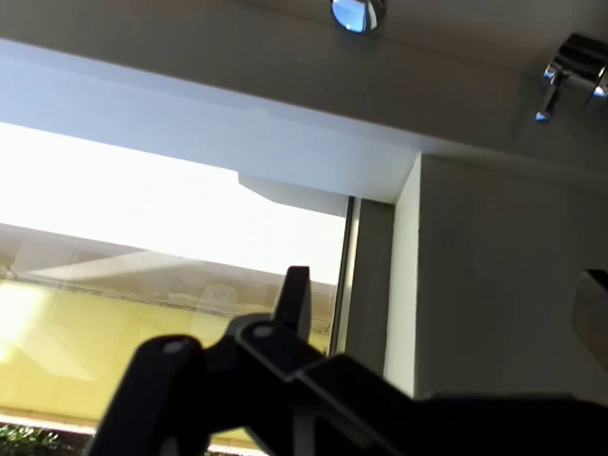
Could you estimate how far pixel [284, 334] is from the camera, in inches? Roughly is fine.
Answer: Close to 5 inches.
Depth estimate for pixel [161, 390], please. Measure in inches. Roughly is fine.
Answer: It's about 4 inches away.
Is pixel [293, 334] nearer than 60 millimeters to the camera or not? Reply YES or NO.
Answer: NO
